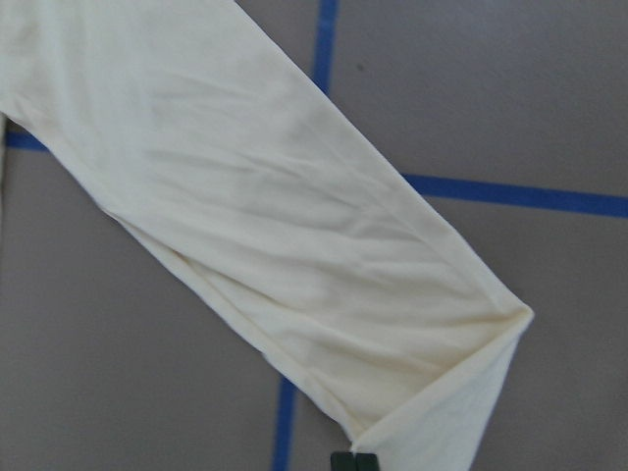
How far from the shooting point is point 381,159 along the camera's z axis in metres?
0.240

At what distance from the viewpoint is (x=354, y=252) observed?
0.804 ft

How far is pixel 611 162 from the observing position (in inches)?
8.66

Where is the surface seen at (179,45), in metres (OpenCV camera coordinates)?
(-0.078, -0.108, 0.259)

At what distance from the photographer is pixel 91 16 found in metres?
0.264

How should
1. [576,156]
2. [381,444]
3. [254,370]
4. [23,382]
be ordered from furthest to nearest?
[23,382] > [254,370] > [576,156] > [381,444]

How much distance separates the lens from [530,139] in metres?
0.226

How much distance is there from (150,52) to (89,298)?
15.2cm

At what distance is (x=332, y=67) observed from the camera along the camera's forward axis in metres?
0.244

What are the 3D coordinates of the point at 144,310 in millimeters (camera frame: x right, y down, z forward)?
(-102, 46, 271)

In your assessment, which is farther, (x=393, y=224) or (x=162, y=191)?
(x=162, y=191)

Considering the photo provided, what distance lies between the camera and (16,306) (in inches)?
11.33

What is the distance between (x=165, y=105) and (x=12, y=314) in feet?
0.548

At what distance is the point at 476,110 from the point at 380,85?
51 mm

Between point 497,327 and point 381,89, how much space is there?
5.39 inches

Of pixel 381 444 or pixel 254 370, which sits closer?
pixel 381 444

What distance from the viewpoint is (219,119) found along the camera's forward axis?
0.257 m

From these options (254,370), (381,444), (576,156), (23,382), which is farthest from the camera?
(23,382)

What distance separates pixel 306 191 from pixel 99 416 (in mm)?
190

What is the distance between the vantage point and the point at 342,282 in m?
0.247

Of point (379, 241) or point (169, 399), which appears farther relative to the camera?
point (169, 399)

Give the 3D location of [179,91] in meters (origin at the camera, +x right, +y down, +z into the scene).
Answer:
(-0.078, -0.082, 0.261)

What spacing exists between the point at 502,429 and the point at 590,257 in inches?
3.86
